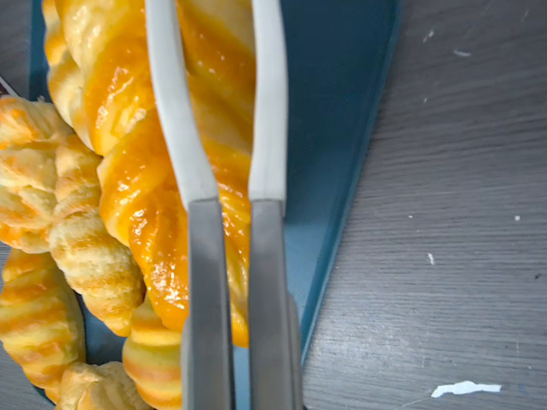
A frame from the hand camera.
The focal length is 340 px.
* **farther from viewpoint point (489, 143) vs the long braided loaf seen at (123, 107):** point (489, 143)
